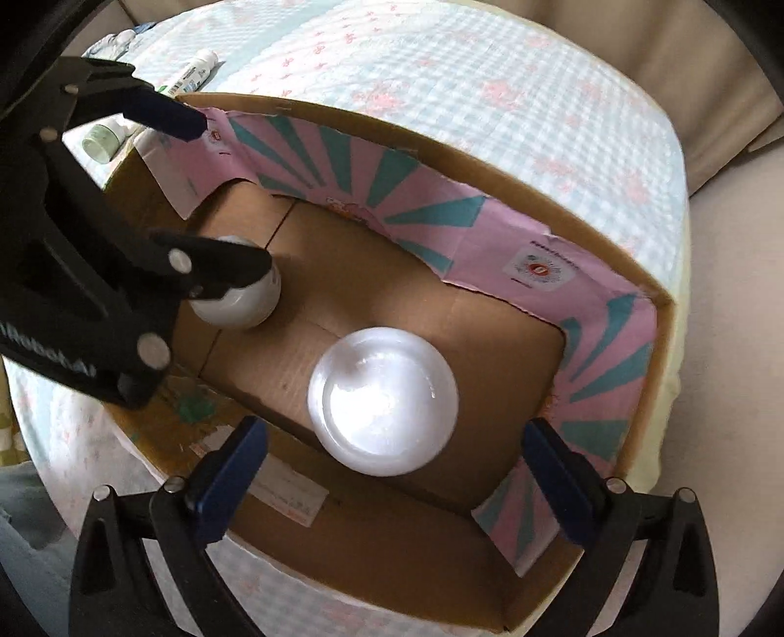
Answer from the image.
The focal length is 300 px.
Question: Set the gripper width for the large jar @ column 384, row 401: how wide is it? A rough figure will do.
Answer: About 7 cm

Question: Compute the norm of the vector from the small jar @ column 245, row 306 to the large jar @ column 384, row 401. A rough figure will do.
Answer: About 9 cm

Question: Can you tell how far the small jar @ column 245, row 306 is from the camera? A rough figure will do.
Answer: About 14 cm

